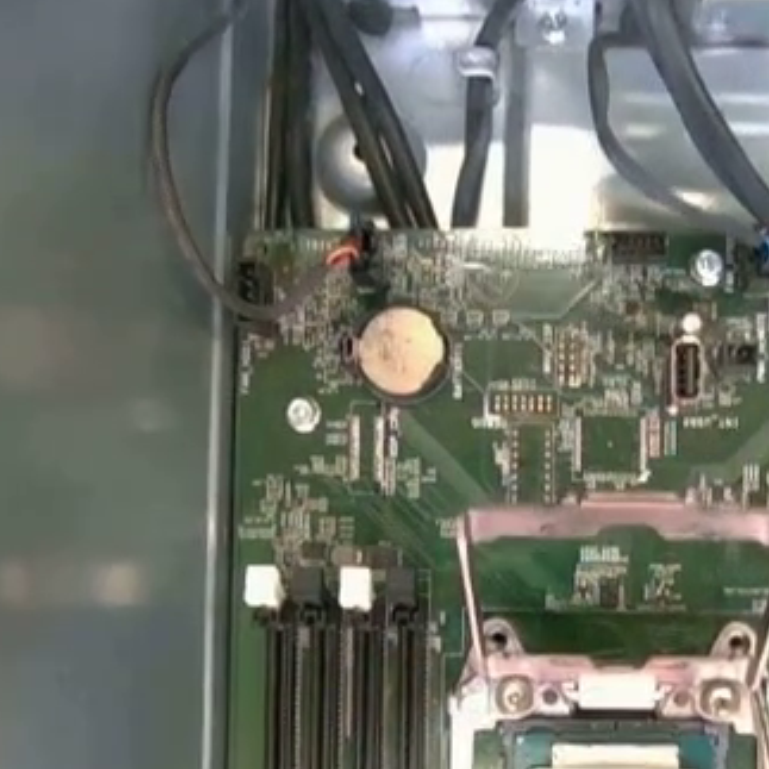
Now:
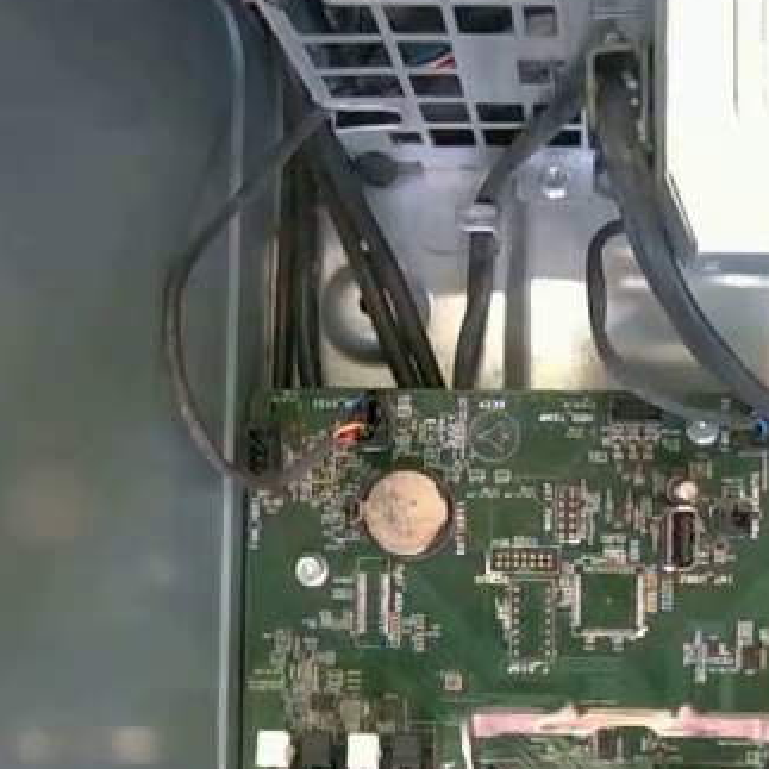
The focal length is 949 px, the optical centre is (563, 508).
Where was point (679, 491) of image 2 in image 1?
[683, 325]
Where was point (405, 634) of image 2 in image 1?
[400, 480]
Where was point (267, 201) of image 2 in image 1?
[260, 34]
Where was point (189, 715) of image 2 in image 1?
[175, 545]
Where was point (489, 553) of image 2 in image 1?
[487, 396]
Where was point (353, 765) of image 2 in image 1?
[346, 602]
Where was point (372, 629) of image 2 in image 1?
[366, 475]
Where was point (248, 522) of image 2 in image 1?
[239, 367]
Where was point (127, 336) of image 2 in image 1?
[111, 120]
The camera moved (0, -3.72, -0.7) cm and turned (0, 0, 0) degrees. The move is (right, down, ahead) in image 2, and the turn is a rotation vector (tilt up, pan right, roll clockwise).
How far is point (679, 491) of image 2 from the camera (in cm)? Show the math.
Match in image 1: (683, 325)
Lens distortion: small
Corrected for the turn = (683, 325) rotated by (0, 0, 0) degrees = (683, 325)
Parallax in y = 325 - 491 = -166 px
Pixels from centre = 325 - 508 = -183 px
Depth = (focal length * move down - pixels from centre * move ahead) / parallax = (949 * (-3.72) - (-183) * (-0.7)) / (-166) = (-3530.28 - 128.1) / (-166) = -3658.38 / (-166) = 22.0 cm
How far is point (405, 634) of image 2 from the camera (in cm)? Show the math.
Match in image 1: (400, 480)
Lens distortion: small
Corrected for the turn = (400, 480) rotated by (0, 0, 0) degrees = (400, 480)
Parallax in y = 480 - 634 = -154 px
Pixels from centre = 480 - 508 = -28 px
Depth = (focal length * move down - pixels from centre * move ahead) / parallax = (949 * (-3.72) - (-28) * (-0.7)) / (-154) = (-3530.28 - 19.6) / (-154) = -3549.88 / (-154) = 23.1 cm
